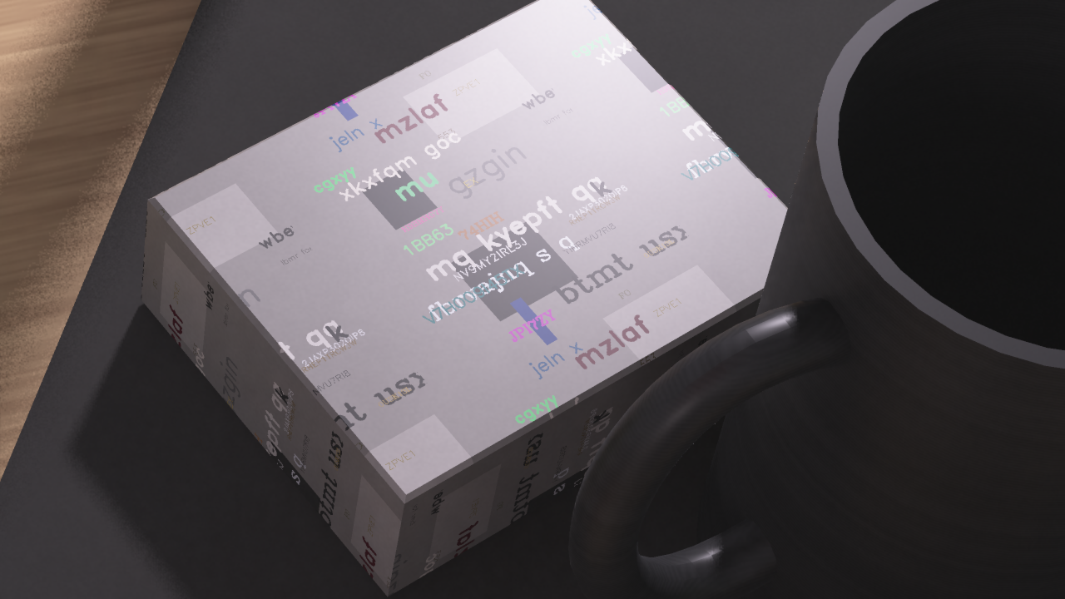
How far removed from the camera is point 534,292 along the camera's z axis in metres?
0.569

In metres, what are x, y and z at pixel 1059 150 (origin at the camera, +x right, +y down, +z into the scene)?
(0.080, -0.023, 0.549)

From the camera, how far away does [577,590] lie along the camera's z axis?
57.2 cm

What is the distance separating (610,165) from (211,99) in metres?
0.077

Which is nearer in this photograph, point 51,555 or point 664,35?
point 51,555

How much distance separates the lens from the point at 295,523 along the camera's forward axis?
0.572 meters

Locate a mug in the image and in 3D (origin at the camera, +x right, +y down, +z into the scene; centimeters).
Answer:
(873,363), at (4.7, 0.9, 49.9)

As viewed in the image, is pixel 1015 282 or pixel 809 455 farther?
pixel 1015 282

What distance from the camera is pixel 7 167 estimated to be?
617 millimetres

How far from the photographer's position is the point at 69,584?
22.07 inches

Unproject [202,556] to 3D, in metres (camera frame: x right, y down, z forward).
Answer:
(-0.052, 0.040, 0.567)

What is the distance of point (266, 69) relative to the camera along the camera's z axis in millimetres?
626

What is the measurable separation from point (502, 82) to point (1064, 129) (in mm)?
98

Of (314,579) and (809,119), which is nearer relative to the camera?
(314,579)

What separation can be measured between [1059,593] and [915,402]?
0.050m

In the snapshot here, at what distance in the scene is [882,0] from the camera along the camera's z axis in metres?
0.653

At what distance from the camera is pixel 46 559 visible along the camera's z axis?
56.3cm
